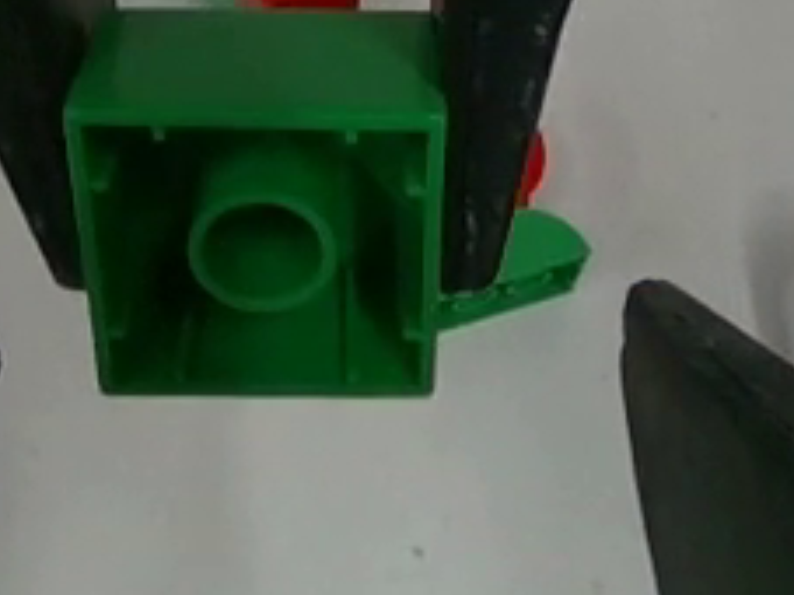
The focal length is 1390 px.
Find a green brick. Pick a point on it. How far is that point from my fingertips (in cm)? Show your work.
Where the fingertips would meet: pixel (304, 322), depth ≈ 14.9 cm
Green brick: pixel (250, 148), depth ≈ 12.9 cm
Ahead = object depth - fingertip depth = 12.9 - 14.9 = -2.0 cm
Right of the fingertips ≈ -0.4 cm
Down from the fingertips ≈ -1.9 cm
Straight-line distance = sqrt(ahead^2 + right^2 + down^2) = sqrt((-2.0)^2 + (-0.4)^2 + (-1.9)^2) = 2.8 cm
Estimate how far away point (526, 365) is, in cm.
39.7
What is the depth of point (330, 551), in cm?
37.3
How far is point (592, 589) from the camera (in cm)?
37.0
